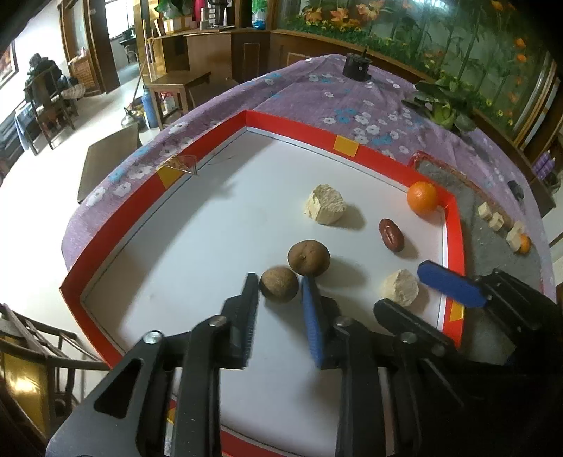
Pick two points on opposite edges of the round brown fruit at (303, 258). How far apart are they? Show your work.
Real size ≈ 2.7 cm
Edges: (287, 258), (330, 258)
Size in pixels = 330 - 287 = 43 px
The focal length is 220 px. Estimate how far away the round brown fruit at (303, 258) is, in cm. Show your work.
Depth = focal length × real size / size in pixels = 220 × 2.7 / 43 = 13.8 cm
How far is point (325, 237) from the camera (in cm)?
16.1
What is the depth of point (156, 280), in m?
0.131
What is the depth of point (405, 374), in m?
0.048
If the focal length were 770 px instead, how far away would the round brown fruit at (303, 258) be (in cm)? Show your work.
Depth = focal length × real size / size in pixels = 770 × 2.7 / 43 = 48.3 cm
